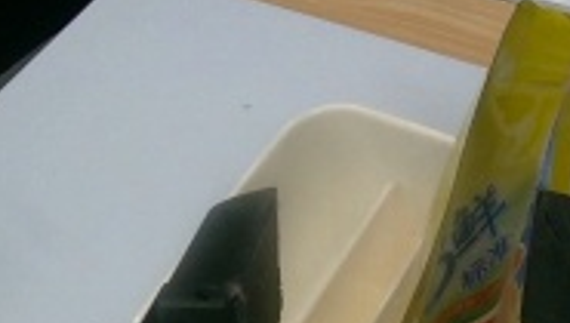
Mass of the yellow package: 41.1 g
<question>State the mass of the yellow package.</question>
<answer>The yellow package has a mass of 41.1 g.</answer>
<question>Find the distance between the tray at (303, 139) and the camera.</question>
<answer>It's about 28.0 cm away.</answer>
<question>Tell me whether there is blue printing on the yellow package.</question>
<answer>Yes, the yellow package has blue printing on it.</answer>
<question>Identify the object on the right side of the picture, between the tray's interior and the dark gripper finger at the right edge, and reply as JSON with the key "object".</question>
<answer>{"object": "yellow plastic package"}</answer>
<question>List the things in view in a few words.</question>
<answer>Cream tray, yellow package, dark gripper fingers, white surface, wood-grain surface</answer>
